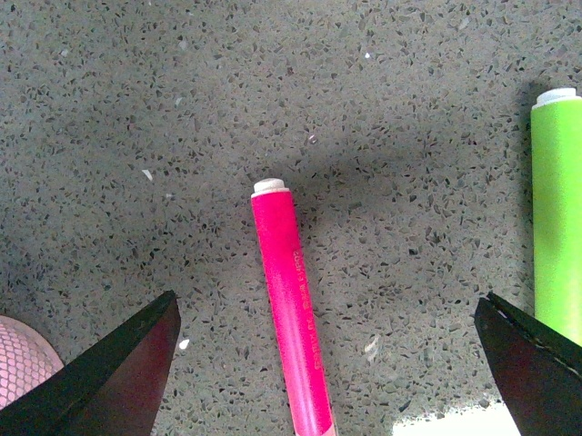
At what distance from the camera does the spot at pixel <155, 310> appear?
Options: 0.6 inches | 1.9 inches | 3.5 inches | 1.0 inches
3.5 inches
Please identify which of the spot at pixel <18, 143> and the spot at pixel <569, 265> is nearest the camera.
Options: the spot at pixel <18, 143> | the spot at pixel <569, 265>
the spot at pixel <569, 265>
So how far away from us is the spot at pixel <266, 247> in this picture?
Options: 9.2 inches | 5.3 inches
5.3 inches
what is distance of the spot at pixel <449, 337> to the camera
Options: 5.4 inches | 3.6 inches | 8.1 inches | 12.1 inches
5.4 inches
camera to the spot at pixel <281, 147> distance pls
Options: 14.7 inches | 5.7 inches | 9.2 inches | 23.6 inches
5.7 inches
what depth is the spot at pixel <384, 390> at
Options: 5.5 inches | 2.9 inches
5.5 inches
